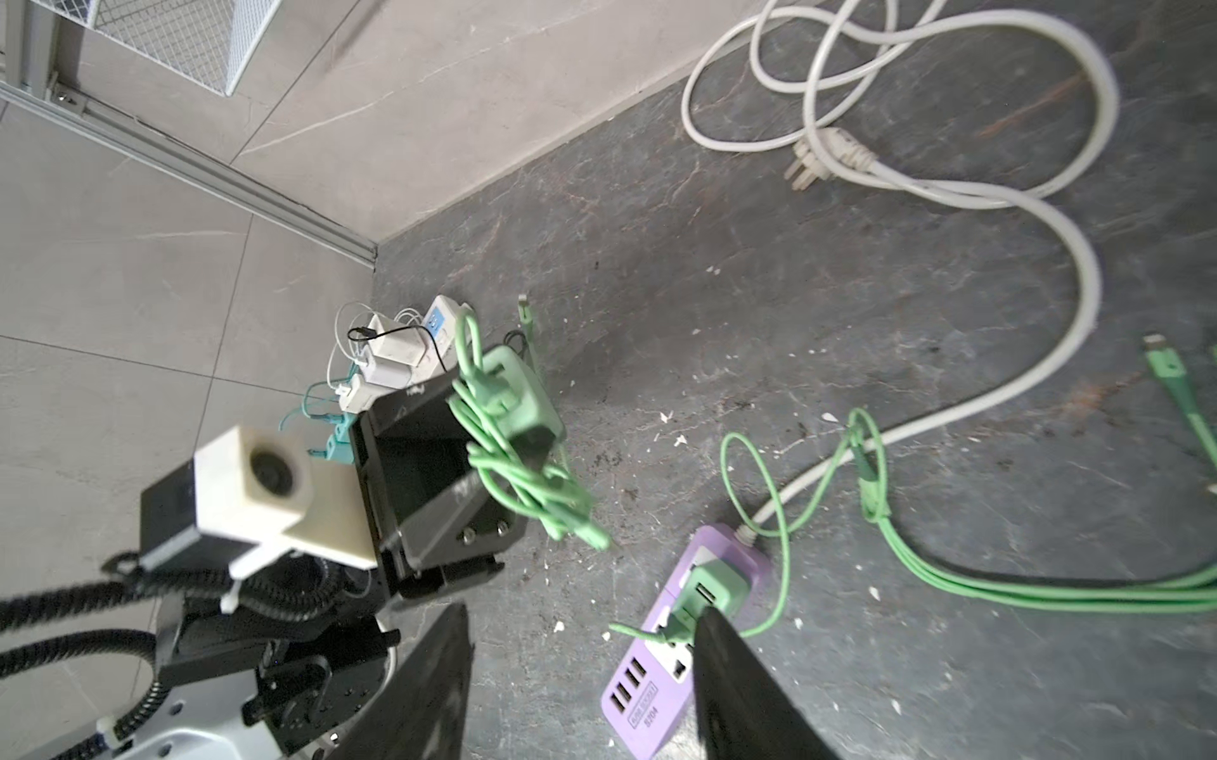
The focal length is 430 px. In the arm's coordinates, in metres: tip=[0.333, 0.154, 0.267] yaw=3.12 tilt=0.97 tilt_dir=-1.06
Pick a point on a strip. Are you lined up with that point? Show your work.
Strip: at (639, 697)
Where the gripper would land if lowered straight down: (800, 559)
Offset right in the picture: about -0.115 m
Offset up in the picture: about -0.089 m
Picture right, in the arm's axes = (cos(yaw), sin(yaw)) = (cos(3.12), sin(3.12)) = (-1.000, 0.022)
Picture up, in the arm's axes = (-sin(yaw), cos(yaw)) = (-0.022, -1.000)
Move = offset right * picture right + offset up * picture up = -0.115 * (-1.000, 0.022) + (-0.089) * (-0.022, -1.000) = (0.117, 0.086) m
Target = tip + move = (0.333, 0.154) + (0.117, 0.086) = (0.450, 0.240) m
Length of the move = sqrt(0.117^2 + 0.086^2) = 0.145 m
Lined up (within 0.02 m)? 0.145 >= 0.02, so no
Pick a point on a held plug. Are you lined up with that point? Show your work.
Held plug: at (520, 394)
Where the gripper would land if lowered straight down: (800, 559)
Offset right in the picture: about -0.066 m
Offset up in the picture: about 0.072 m
Picture right, in the arm's axes = (cos(yaw), sin(yaw)) = (cos(3.12), sin(3.12)) = (-1.000, 0.022)
Picture up, in the arm's axes = (-sin(yaw), cos(yaw)) = (-0.022, -1.000)
Move = offset right * picture right + offset up * picture up = -0.066 * (-1.000, 0.022) + 0.072 * (-0.022, -1.000) = (0.064, -0.073) m
Target = tip + move = (0.333, 0.154) + (0.064, -0.073) = (0.397, 0.081) m
Length of the move = sqrt(0.064^2 + (-0.073)^2) = 0.097 m
Lined up (within 0.02 m)? 0.097 >= 0.02, so no
